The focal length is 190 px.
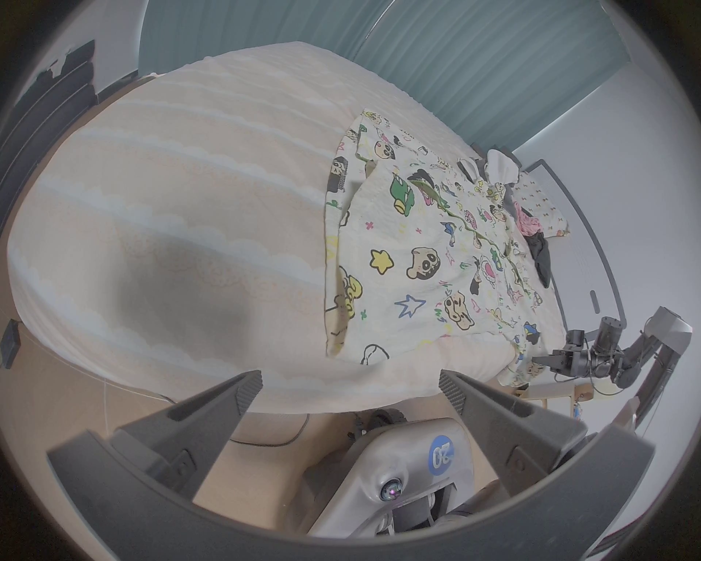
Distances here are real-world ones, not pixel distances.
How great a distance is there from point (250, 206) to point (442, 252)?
21.3 centimetres

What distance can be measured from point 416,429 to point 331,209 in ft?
1.522

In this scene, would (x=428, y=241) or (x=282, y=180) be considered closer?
(x=282, y=180)

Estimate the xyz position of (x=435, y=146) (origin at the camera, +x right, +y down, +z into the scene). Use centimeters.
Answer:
(26.0, -40.9, 47.3)

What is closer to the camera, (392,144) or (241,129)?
(241,129)

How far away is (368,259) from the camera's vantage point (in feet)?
0.522

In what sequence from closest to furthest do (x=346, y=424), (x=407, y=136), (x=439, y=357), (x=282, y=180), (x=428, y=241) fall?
1. (x=282, y=180)
2. (x=439, y=357)
3. (x=428, y=241)
4. (x=407, y=136)
5. (x=346, y=424)

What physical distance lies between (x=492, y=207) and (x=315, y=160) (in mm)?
544

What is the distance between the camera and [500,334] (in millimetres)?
244

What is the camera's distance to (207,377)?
3.53 inches

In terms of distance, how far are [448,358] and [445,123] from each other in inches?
73.40

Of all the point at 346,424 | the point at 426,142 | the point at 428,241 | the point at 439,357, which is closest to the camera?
the point at 439,357

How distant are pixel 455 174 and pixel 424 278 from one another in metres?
0.377

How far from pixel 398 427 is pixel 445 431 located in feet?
0.428

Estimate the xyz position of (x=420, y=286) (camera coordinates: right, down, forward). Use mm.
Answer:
(69, 6, 180)

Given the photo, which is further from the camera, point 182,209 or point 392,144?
point 392,144

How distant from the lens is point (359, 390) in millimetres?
140

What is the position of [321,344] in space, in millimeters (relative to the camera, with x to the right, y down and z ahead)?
(-19, 43, 122)

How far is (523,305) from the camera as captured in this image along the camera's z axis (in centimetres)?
33.2

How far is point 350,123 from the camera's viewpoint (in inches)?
9.88

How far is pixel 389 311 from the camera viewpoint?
0.153 metres

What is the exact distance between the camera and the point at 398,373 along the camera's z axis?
150 mm

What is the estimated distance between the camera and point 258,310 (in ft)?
0.353
